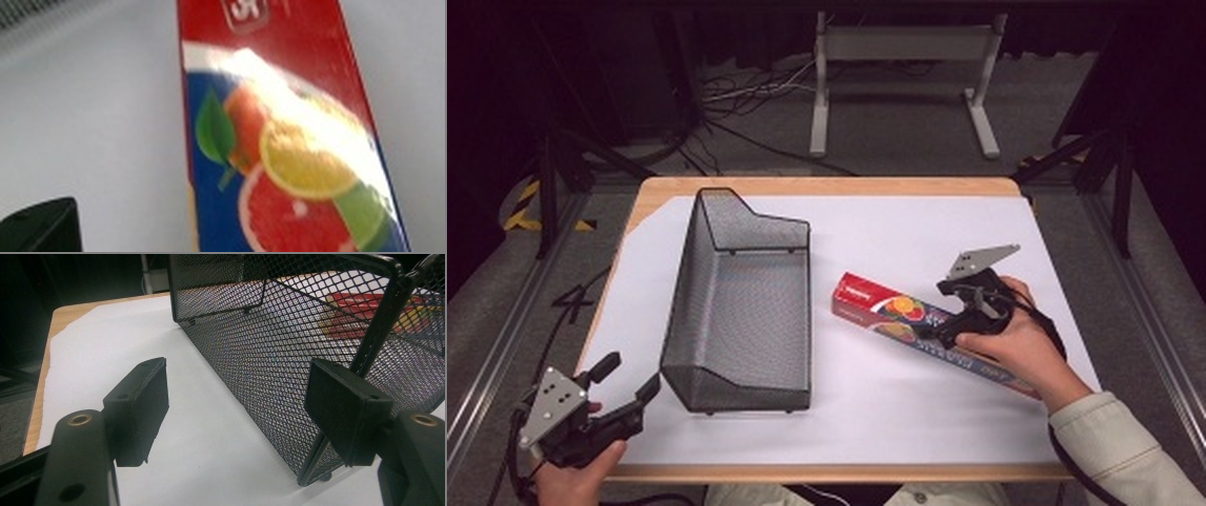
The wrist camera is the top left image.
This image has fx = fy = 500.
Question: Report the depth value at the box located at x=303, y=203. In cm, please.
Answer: 12.1 cm

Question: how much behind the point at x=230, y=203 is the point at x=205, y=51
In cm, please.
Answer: 2.9 cm

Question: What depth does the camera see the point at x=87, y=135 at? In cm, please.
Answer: 21.2 cm

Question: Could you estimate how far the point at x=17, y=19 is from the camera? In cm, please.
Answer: 23.9 cm

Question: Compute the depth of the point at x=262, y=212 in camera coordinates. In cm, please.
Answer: 12.1 cm

